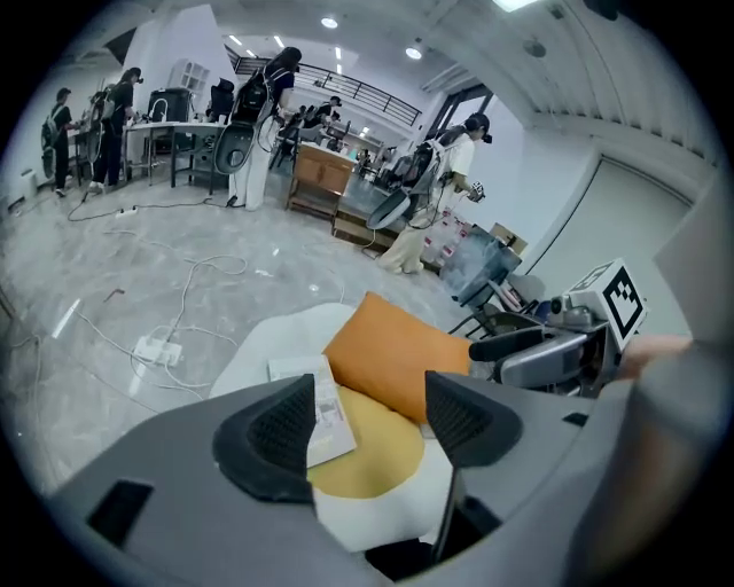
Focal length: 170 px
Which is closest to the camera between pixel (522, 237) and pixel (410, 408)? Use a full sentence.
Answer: Comparing pixel (522, 237) and pixel (410, 408), the smaller distance from the camera belongs to pixel (410, 408).
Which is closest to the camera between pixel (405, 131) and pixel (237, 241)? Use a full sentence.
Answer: Comparing pixel (405, 131) and pixel (237, 241), the smaller distance from the camera belongs to pixel (237, 241).
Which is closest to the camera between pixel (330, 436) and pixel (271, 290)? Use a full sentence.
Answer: Comparing pixel (330, 436) and pixel (271, 290), the smaller distance from the camera belongs to pixel (330, 436).
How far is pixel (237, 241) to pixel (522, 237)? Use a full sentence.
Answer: A string stretched from pixel (237, 241) to pixel (522, 237) would measure 2753 millimetres.
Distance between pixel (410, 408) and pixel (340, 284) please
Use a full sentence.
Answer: From pixel (410, 408) to pixel (340, 284) it is 872 millimetres.
